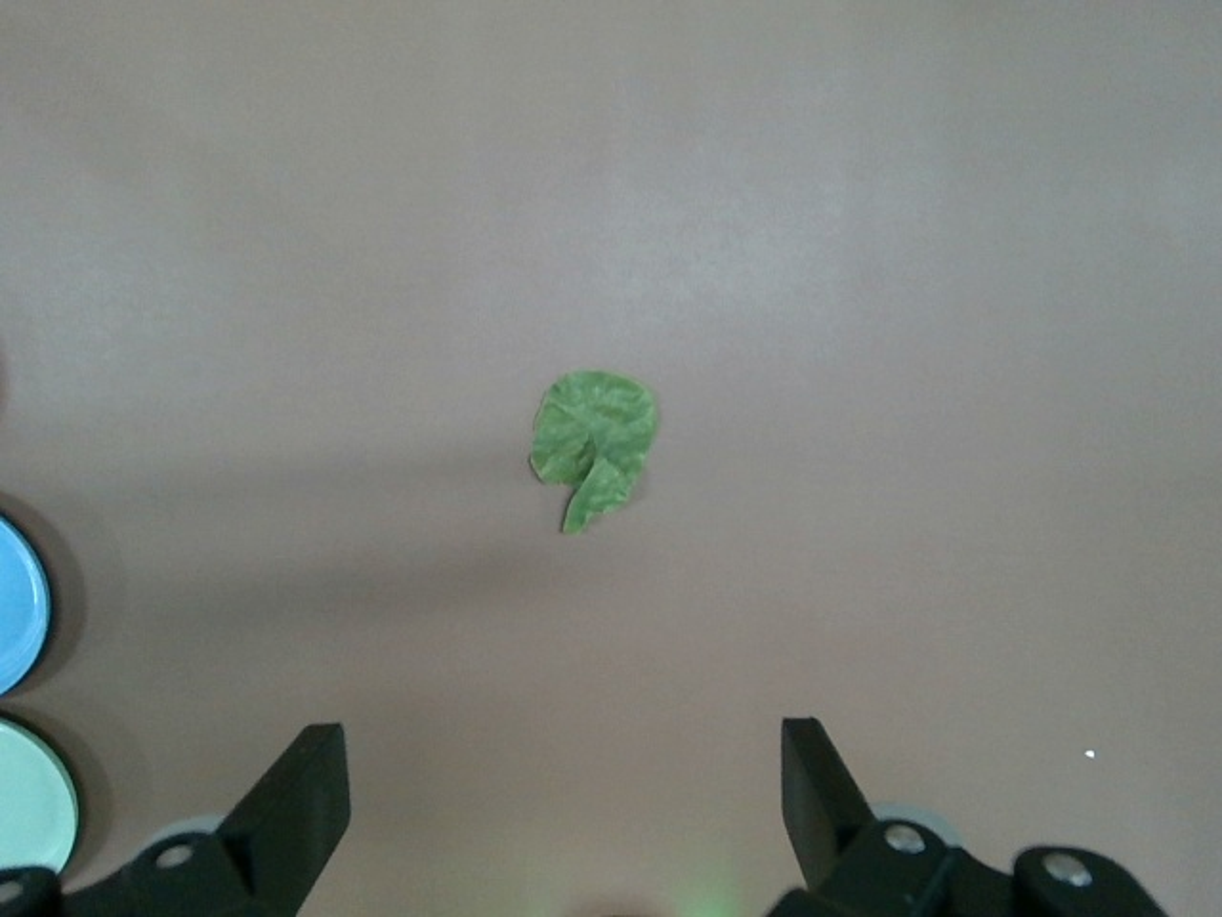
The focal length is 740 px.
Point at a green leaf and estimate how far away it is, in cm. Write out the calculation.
Pixel: (596, 421)
Edge pixels: (534, 432), (640, 470)
Size in pixels = sqrt((640 - 534)^2 + (470 - 432)^2) = 113 px
Actual size ≈ 9.7 cm
Distance = focal length * actual size / size in pixels = 740 * 9.7 / 113 = 63.5 cm
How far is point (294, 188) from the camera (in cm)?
60.0
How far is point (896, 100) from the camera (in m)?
0.596
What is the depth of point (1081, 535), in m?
0.659
